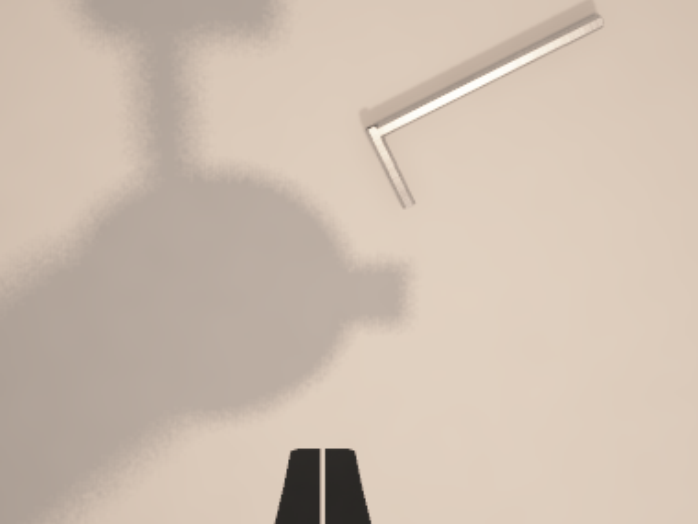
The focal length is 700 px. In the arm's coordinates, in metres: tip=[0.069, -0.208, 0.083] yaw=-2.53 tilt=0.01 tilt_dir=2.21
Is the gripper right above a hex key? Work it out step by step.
Hex key: pixel (460, 92)
Spot straight below the gripper: (322, 258)
Offset right in the image ≈ 0.045 m
Offset up in the image ≈ 0.061 m
Image right, in the arm's axes = (cos(yaw), sin(yaw)) = (cos(-2.53), sin(-2.53)) = (-0.819, -0.574)
Image up, in the arm's axes = (-sin(yaw), cos(yaw)) = (0.574, -0.819)
Move = offset right × image right + offset up × image up = 0.045 × (-0.819, -0.574) + 0.061 × (0.574, -0.819) = (-0.002, -0.076) m
Goal = tip + move = (0.069, -0.208) + (-0.002, -0.076) = (0.067, -0.284) m
Length of the move = √((-0.002)² + (-0.076)²) = 0.076 m
Lined up (within 0.02 m)? 0.076 ≥ 0.02, so no
